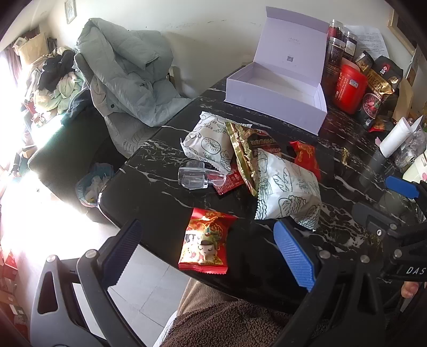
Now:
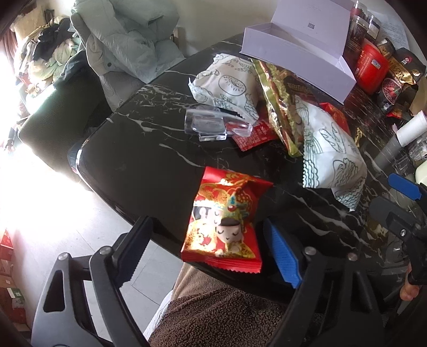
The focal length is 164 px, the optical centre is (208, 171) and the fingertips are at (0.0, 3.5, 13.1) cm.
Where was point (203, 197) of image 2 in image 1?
[191, 228]
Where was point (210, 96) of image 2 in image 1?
[196, 154]
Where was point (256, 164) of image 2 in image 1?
[235, 201]
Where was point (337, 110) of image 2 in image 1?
[306, 145]
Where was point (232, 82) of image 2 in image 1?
[210, 144]
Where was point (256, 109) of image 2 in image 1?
[229, 162]
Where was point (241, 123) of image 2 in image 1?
[219, 174]
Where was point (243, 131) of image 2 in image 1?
[218, 182]
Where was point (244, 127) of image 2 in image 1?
[221, 177]
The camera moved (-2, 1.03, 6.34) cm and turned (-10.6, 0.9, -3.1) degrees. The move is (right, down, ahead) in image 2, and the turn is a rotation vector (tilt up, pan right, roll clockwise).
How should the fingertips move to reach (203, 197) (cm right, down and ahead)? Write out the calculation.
Match in image 1: (191, 228)
Lens distortion: too large to triangulate
Depth ≈ 11.0 cm
Right of the camera = (x - centre x) * depth / focal length = (203 - 208) * 11.0 / 164 = -0.3 cm
Down from the camera = (y - centre y) * depth / focal length = (197 - 171) * 11.0 / 164 = 1.7 cm
From the fingertips = (right, down, depth) - fingertips = (-0.3, 1.7, 11.0) - (0.0, 3.5, 13.1) = (-0.3, -1.8, -2.1) cm
Between the fingers? no
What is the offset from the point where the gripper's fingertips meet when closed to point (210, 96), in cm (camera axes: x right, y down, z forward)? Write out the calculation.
Match in image 1: (196, 154)
Lens distortion: too large to triangulate
Depth ≈ 14.9 cm
Right of the camera ≈ 0.2 cm
Down from the camera ≈ -7.3 cm
From the fingertips = (right, down, depth) - fingertips = (0.2, -7.3, 14.9) - (0.0, 3.5, 13.1) = (0.2, -10.8, 1.8) cm
Between the fingers? no
